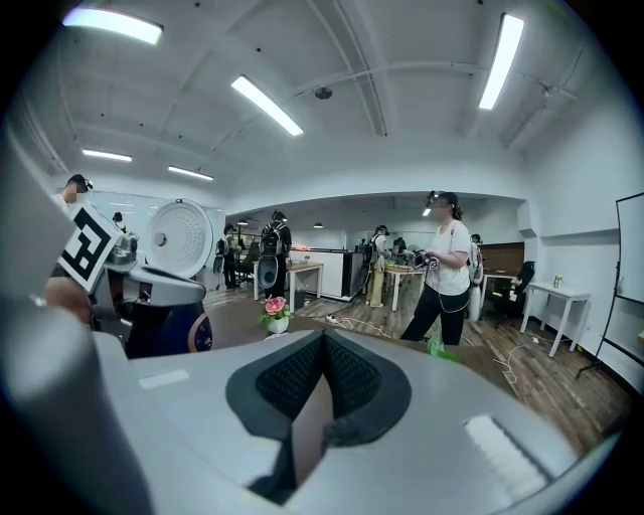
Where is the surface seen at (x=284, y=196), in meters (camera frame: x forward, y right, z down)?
(3.568, -1.014, -1.440)

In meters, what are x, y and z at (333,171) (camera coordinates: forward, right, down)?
(2.952, 0.175, -1.743)

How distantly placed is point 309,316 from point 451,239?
6.693 feet

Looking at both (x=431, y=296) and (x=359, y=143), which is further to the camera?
(x=359, y=143)

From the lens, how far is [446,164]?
198.0cm

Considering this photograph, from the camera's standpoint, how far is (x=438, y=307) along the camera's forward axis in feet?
3.63

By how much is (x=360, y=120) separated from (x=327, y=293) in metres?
3.45

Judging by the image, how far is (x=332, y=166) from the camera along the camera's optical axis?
2949 millimetres

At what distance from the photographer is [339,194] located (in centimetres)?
291.1

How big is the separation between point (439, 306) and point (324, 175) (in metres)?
3.07

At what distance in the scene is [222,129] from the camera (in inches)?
97.07

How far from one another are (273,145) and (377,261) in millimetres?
3677

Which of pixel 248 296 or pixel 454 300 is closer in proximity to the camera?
pixel 454 300

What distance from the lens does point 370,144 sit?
2.55 metres

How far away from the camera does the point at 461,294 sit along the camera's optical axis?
94.8cm

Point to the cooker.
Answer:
(166, 323)

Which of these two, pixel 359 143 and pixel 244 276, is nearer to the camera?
pixel 359 143

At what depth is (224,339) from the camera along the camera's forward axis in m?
0.44
